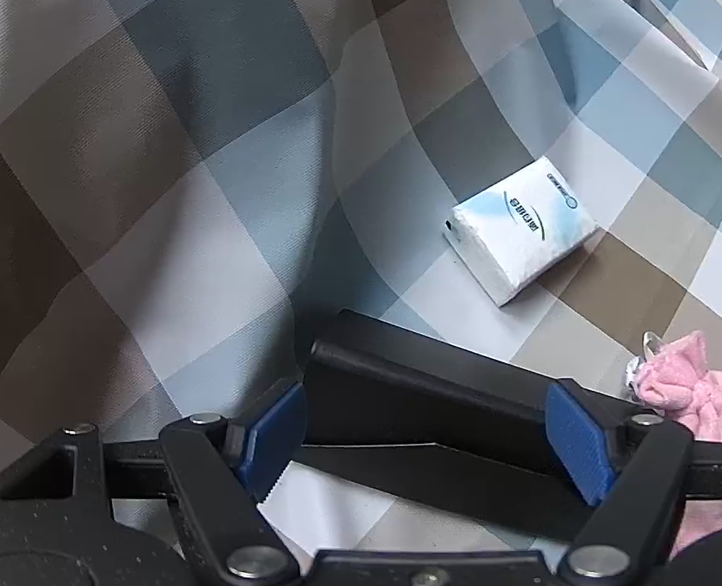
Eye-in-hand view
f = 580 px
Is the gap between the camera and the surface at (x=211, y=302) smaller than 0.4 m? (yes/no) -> Yes.
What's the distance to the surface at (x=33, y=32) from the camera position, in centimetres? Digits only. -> 14.9
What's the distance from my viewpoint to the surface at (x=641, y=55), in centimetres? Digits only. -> 35.5
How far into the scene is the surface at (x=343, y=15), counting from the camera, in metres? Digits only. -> 0.225
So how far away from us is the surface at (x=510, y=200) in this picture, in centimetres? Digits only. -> 29.0
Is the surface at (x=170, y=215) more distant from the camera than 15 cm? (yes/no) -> Yes.
